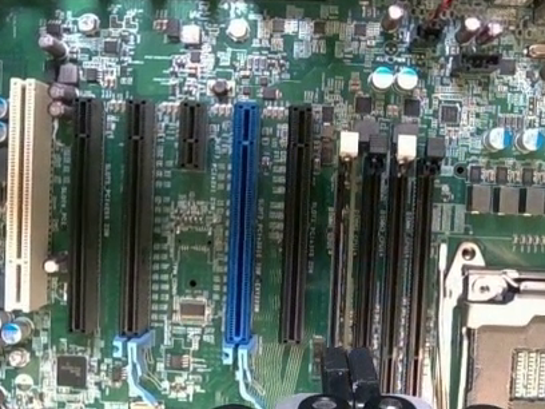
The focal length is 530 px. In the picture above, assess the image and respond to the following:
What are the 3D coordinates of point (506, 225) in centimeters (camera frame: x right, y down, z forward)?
(9.1, 0.8, 19.9)

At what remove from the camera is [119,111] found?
0.208m

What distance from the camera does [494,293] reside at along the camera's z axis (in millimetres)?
196

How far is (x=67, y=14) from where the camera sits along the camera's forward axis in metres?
0.209

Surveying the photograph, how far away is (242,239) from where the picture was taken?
20.0 cm

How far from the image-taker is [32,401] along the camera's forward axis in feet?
0.699

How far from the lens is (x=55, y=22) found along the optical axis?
209 millimetres

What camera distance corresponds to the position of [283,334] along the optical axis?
199 millimetres

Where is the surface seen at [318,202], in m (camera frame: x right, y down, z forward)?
(0.018, -0.001, 0.204)

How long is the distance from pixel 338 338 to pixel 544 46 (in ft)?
0.452

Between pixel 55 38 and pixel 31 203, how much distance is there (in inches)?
2.46

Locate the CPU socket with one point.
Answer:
(532, 356)

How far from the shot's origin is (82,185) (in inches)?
8.02

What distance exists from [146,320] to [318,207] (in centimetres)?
8.0

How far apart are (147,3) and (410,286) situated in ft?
0.490
